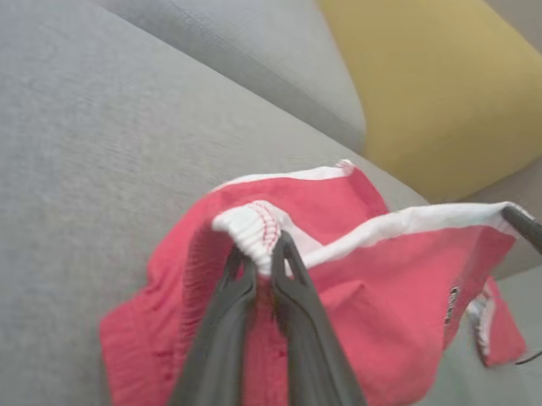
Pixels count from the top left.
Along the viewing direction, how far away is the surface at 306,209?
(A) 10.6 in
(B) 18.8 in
(A)
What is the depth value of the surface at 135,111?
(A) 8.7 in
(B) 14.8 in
(A)
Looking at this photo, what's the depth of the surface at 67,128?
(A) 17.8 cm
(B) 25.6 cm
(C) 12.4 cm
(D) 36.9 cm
(A)
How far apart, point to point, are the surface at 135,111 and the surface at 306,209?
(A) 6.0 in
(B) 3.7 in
(A)
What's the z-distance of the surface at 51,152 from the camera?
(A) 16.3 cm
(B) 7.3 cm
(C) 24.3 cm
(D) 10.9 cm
(A)
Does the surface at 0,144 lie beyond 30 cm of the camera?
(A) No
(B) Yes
(A)
